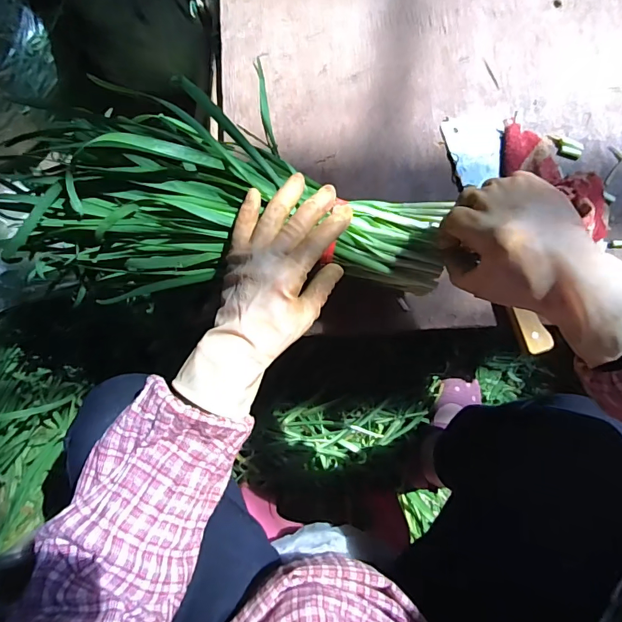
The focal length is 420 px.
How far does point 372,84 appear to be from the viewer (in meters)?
0.479

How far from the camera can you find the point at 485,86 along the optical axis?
48.4 cm

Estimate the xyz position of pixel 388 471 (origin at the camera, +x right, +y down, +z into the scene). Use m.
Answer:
(0.131, 0.273, 0.728)

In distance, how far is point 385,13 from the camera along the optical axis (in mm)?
486

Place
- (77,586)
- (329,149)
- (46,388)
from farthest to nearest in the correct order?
(46,388)
(329,149)
(77,586)

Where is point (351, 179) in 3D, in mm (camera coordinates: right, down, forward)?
(45, -147, 468)

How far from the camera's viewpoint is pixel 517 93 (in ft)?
1.587

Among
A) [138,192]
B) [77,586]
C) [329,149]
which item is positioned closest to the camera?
[77,586]

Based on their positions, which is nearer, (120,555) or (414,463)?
(120,555)

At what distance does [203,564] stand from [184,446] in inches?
5.84

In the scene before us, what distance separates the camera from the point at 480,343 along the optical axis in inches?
30.98

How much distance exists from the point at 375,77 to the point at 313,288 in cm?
27.6

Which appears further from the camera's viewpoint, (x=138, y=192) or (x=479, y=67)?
(x=479, y=67)

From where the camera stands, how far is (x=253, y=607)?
38.0cm

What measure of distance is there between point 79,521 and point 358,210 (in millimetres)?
337

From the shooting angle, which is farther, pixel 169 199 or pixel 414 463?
pixel 414 463

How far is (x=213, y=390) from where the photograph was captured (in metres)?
0.342

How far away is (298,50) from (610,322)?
424 mm

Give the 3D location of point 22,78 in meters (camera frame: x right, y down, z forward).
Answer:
(-0.453, -0.365, 0.637)

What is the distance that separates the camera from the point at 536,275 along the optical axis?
29.9 centimetres

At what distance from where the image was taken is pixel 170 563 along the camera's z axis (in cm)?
32.2

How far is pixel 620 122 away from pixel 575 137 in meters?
0.059

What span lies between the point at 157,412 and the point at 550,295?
0.303m
